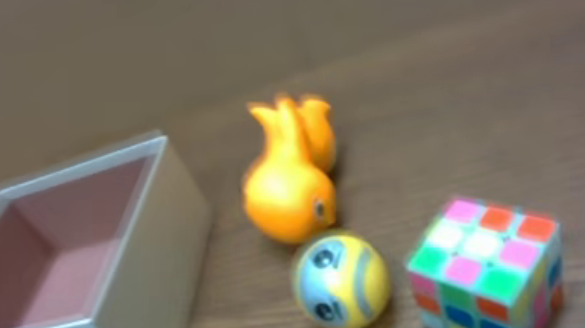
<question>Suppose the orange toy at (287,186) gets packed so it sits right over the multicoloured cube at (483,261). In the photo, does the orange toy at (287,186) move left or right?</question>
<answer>right</answer>
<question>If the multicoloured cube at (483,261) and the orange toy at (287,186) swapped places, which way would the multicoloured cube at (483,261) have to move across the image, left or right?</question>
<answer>left</answer>
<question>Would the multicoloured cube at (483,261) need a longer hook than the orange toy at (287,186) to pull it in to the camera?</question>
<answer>no</answer>
